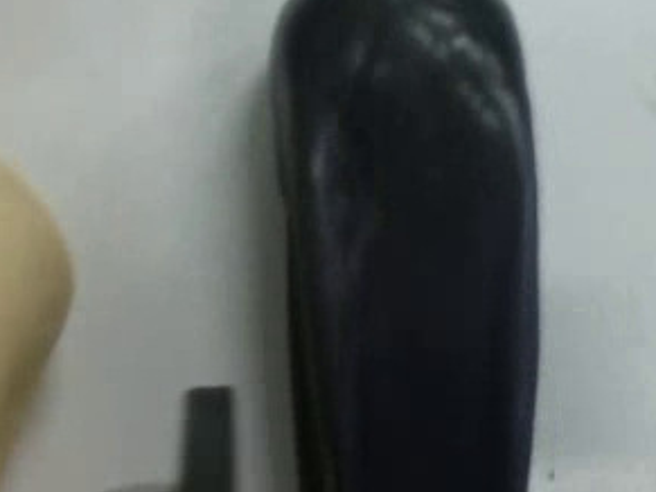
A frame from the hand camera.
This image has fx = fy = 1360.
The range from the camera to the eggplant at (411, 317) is 21.3 cm.
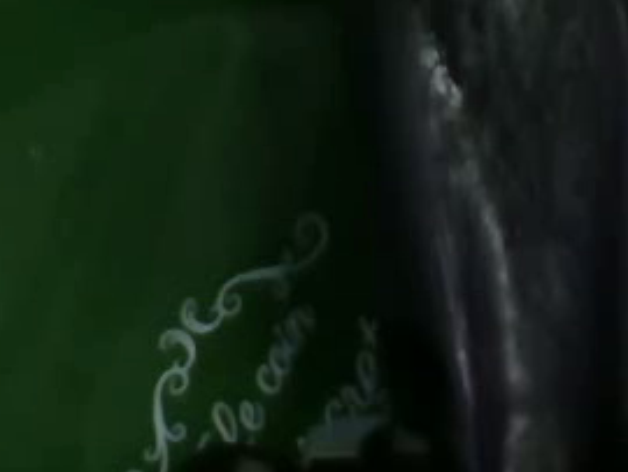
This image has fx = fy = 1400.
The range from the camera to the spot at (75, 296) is 22.8 cm.
